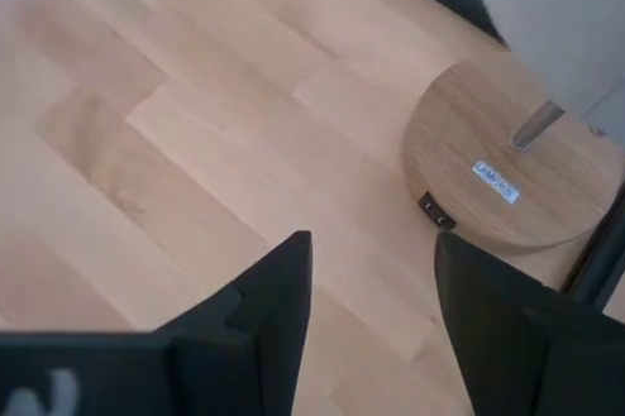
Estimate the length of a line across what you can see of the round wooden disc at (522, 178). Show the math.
Physical size ~ 13.3 cm
Opposite edges: (411, 121), (599, 219)
Apparent size = sqrt((599 - 411)**2 + (219 - 121)**2) = 212 px
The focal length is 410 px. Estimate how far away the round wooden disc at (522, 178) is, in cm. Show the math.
Distance = focal length * physical size / apparent size = 410 * 13.3 / 212 = 25.7 cm
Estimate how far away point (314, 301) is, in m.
0.266
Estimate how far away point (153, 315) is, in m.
0.259
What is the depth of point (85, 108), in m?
0.300
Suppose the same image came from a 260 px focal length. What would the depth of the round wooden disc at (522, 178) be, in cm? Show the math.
Distance = focal length * physical size / apparent size = 260 * 13.3 / 212 = 16.3 cm
